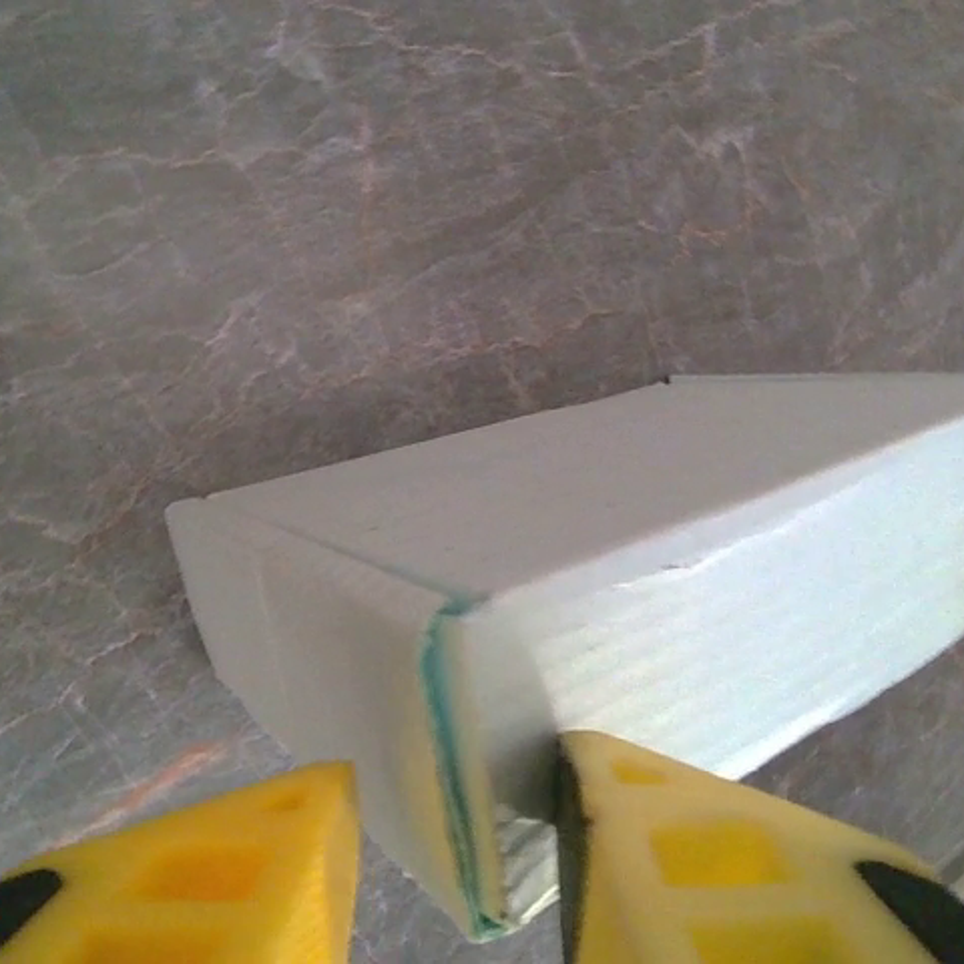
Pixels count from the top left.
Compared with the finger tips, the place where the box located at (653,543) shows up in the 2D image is higher.
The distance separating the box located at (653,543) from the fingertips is 3.7cm.
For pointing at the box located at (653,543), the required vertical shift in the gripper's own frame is up.
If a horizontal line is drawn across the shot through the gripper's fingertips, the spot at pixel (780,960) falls below it.
